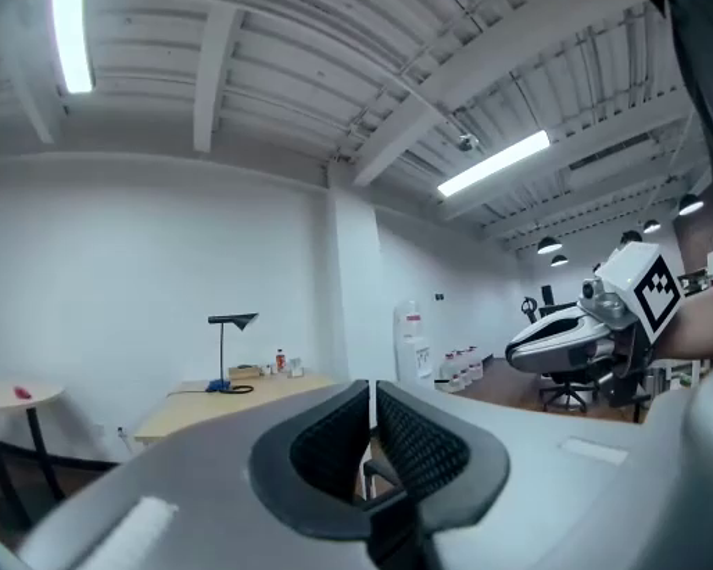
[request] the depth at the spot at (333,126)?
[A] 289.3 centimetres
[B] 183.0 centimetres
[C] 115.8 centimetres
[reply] B
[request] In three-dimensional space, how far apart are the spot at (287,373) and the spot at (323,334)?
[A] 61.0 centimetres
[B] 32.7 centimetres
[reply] A
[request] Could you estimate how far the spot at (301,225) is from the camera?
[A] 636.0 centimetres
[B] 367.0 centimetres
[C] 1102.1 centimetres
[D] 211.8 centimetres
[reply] D
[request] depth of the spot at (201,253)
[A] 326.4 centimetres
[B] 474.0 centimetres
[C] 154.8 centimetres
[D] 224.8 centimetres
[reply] C
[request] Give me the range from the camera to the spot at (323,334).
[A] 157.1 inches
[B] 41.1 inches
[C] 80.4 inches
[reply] C
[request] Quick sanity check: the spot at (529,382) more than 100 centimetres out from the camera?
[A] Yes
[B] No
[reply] A
